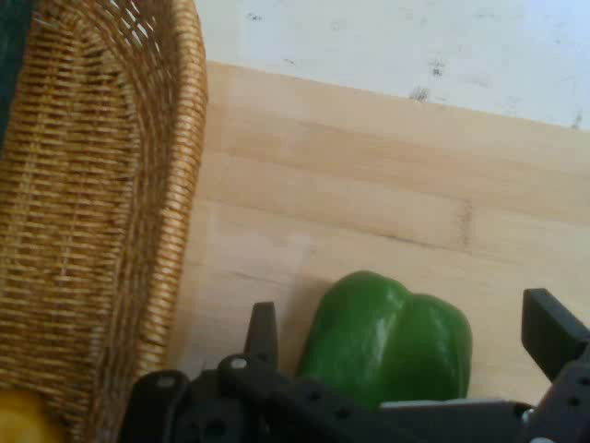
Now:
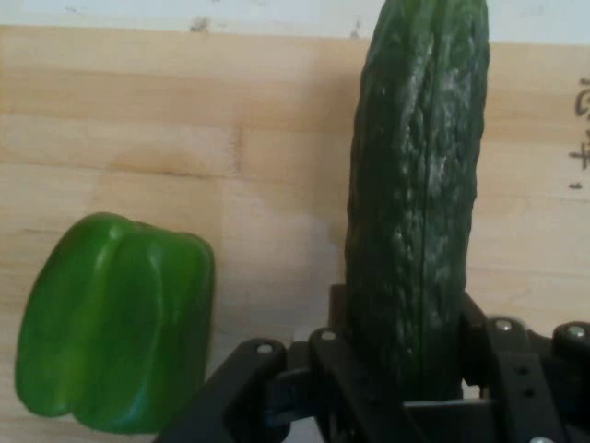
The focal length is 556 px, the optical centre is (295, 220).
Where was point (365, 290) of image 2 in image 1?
out of view
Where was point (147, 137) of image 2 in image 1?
[374, 199]
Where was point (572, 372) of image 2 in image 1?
out of view
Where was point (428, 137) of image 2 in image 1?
out of view
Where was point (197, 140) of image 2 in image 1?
[424, 209]
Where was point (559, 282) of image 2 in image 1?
out of view
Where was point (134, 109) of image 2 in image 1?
[362, 171]
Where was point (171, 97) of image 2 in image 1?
[401, 164]
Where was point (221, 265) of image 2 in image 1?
hidden
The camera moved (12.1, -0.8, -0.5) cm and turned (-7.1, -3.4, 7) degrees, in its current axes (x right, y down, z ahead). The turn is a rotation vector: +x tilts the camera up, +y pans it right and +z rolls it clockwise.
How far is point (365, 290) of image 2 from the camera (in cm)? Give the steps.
Same point in image 1: out of view, so can't triangulate
Estimated depth ≈ 15.3 cm
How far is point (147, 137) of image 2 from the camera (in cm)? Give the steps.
Same point in image 1: (374, 199)
Lens distortion: small
Corrected for the turn = (374, 199) rotated by (7.1, 3.4, -7) degrees = (402, 117)
Disparity in x = 402 − 147 = 255 px
Pixels from centre = 402 − 295 = 107 px
Depth = (focal length × move right − pixels from centre × move ahead) / disparity = (556 × 12.1 − 107 × (-0.5)) / 255 = (6727.6 − (-53.5)) / 255 = 6781.1 / 255 = 26.6 cm
